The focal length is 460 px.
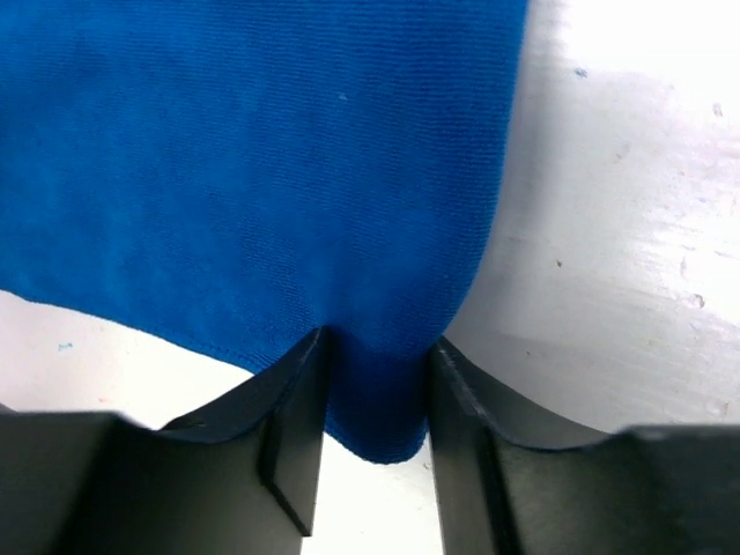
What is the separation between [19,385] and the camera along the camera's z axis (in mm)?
298

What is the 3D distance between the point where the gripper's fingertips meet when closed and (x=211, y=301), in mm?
66

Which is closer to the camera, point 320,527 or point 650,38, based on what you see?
point 650,38

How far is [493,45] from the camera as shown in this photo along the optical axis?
0.109m

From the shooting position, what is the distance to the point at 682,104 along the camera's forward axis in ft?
0.337

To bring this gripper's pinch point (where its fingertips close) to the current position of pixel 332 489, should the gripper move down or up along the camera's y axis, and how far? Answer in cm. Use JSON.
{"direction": "down", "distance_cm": 7.2}

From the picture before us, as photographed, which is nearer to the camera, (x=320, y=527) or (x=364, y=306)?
(x=364, y=306)

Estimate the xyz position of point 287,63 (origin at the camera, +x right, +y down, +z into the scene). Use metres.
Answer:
(-0.026, -0.064, 0.130)

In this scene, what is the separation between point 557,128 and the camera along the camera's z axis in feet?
0.378

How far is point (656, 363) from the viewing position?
0.124m

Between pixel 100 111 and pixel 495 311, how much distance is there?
15.9 centimetres

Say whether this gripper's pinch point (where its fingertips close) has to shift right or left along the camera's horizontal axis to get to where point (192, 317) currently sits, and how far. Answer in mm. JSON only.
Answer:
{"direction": "left", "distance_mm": 71}

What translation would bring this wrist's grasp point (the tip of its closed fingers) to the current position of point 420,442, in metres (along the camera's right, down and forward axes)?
(0.015, 0.034, 0.001)

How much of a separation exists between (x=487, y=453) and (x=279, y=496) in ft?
0.121

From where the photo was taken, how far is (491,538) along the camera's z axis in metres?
0.068

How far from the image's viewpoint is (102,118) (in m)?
0.167

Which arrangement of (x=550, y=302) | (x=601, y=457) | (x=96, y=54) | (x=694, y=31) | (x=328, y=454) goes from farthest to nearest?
(x=328, y=454)
(x=96, y=54)
(x=550, y=302)
(x=694, y=31)
(x=601, y=457)

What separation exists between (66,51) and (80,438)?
0.185m

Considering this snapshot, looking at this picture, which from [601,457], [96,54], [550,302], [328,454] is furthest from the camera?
[328,454]

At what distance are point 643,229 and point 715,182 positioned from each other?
1.8cm

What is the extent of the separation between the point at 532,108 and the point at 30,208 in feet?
0.689

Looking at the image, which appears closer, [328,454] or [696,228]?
[696,228]

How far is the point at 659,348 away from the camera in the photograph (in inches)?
4.83

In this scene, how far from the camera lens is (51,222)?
7.74 inches

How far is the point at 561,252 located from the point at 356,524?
0.494 ft

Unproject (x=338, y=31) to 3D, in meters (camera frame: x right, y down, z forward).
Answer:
(-0.011, -0.068, 0.121)

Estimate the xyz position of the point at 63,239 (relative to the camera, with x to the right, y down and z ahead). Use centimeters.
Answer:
(-13.9, -2.0, 19.7)
